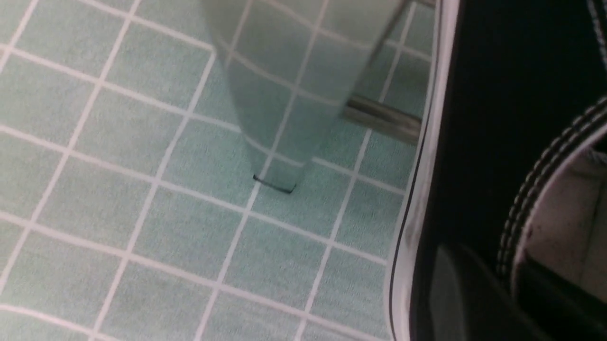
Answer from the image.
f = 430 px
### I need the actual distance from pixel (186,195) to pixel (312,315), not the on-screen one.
9.0 centimeters.

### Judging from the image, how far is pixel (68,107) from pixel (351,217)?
15.7 centimeters.

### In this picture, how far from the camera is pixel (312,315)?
22.2 centimeters.

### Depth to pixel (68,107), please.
22.1 centimeters.

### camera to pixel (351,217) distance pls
23.0 centimeters.

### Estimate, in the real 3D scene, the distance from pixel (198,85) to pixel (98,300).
12.0 centimeters.

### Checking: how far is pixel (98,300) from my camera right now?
21.1 centimeters.

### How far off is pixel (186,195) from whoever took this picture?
22.1 centimeters.

